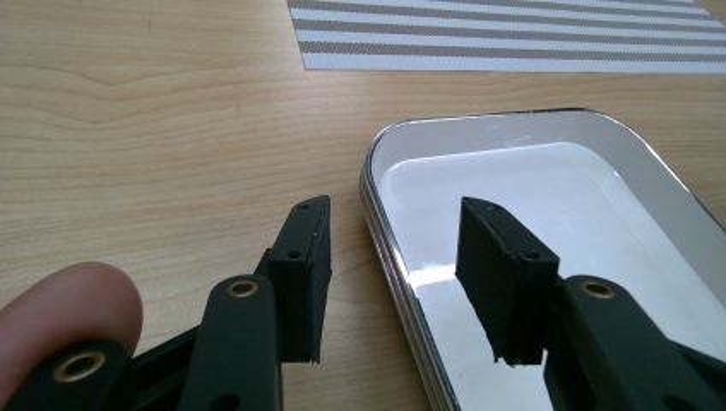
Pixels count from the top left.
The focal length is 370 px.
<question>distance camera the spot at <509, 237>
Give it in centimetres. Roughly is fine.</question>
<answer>about 8 centimetres</answer>
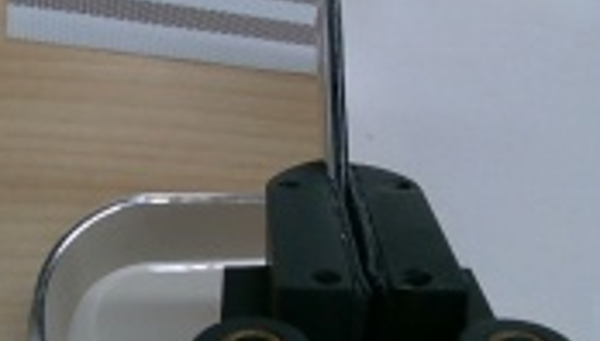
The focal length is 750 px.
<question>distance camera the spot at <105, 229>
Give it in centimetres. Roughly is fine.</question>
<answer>about 17 centimetres</answer>
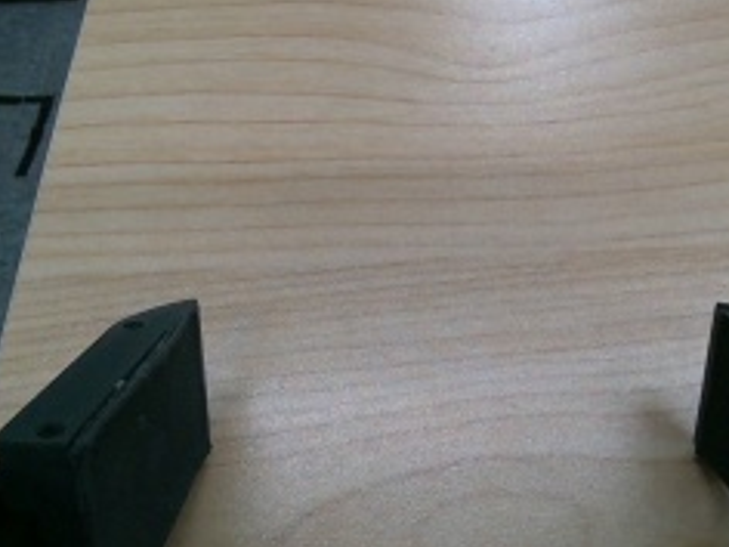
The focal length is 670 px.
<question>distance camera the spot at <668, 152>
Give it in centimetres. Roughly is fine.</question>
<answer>about 13 centimetres</answer>
